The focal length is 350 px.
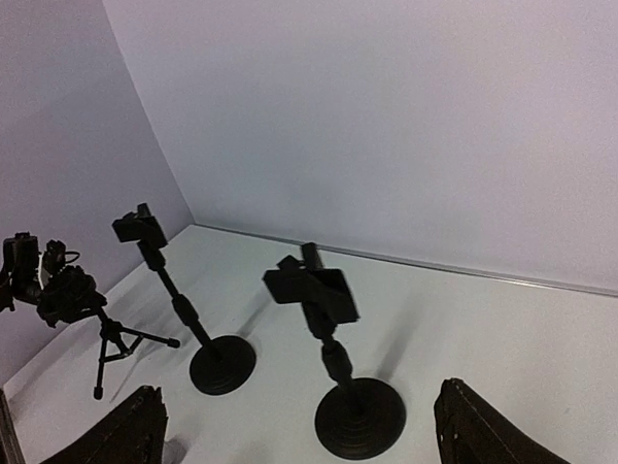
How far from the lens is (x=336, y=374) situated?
320 millimetres

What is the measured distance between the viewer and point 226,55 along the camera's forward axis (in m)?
0.589

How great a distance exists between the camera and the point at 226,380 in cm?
47.6

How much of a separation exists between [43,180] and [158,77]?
1.211ft

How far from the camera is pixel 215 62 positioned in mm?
613

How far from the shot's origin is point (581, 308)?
0.397 meters

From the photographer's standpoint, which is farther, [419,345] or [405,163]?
[405,163]

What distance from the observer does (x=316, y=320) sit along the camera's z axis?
28.2 cm

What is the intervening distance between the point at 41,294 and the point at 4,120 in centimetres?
44.2

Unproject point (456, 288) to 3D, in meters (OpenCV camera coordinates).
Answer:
(0.232, 0.088, 0.519)

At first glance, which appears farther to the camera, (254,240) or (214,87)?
(254,240)

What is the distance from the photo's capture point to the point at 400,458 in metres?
0.331

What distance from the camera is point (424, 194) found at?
53.8 centimetres

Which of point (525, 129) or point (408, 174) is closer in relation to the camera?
point (525, 129)

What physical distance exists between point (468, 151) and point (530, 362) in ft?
0.973

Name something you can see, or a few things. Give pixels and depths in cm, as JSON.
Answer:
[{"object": "tripod", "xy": [113, 331], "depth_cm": 51.3}]

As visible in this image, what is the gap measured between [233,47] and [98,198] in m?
0.514

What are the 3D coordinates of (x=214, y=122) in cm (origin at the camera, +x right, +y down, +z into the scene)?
(-20.2, -23.6, 71.8)
